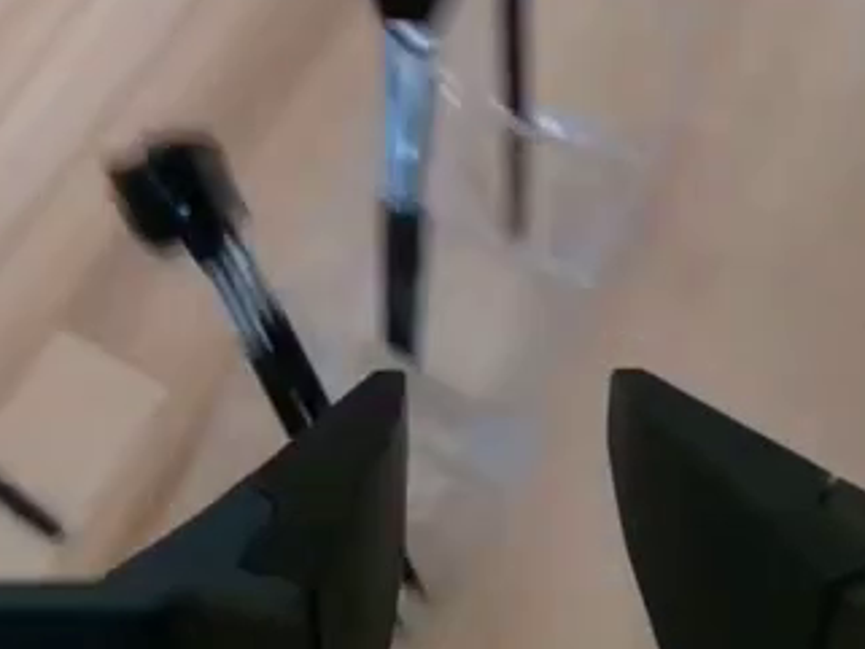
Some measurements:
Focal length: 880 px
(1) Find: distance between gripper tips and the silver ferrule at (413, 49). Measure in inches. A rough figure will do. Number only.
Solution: 5
